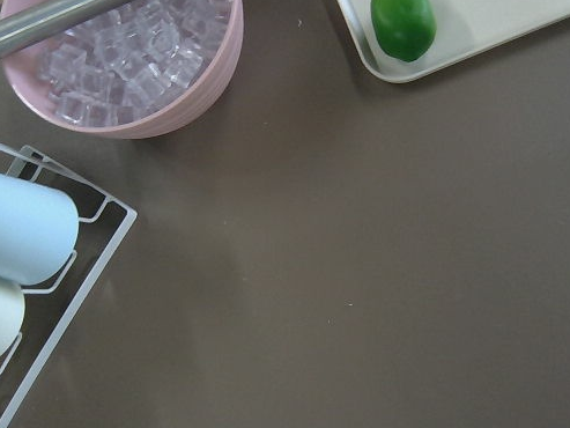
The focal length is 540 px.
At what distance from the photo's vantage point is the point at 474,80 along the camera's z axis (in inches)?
17.12

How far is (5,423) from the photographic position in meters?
0.469

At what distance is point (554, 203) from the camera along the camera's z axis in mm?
403

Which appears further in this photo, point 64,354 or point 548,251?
point 64,354

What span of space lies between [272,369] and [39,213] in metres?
0.207

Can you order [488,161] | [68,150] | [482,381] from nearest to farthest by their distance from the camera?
1. [482,381]
2. [488,161]
3. [68,150]

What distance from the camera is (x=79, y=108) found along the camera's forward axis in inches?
16.71

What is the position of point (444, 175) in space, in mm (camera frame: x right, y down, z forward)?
(128, -31, 426)

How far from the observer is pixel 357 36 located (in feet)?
1.488

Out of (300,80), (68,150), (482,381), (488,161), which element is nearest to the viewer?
(482,381)

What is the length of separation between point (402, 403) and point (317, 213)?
16.2cm

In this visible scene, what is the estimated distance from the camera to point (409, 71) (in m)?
0.443

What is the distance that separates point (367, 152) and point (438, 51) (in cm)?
10.2

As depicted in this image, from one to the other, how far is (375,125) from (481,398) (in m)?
0.228

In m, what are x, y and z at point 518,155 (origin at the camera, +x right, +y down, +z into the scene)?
(0.184, -0.046, 0.416)

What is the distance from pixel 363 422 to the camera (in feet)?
1.330

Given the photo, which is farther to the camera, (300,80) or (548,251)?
(300,80)

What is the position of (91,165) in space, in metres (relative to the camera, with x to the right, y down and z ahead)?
(-0.176, -0.044, 0.501)

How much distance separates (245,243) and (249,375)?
10.7cm

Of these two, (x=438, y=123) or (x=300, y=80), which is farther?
(x=300, y=80)

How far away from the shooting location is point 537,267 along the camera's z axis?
1.304ft

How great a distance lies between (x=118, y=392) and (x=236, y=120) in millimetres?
251

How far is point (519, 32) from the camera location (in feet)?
1.398
